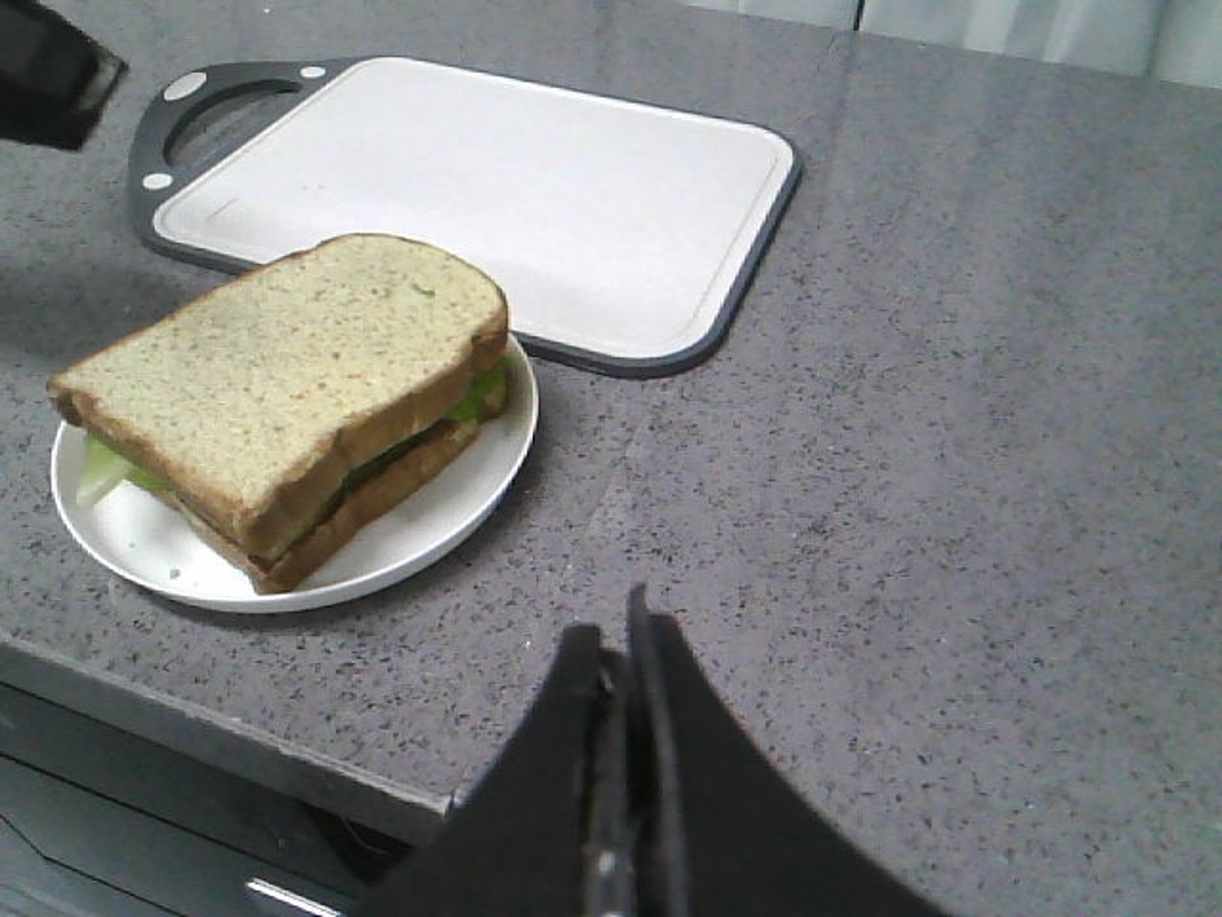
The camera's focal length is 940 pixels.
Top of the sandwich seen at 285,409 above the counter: 7 cm
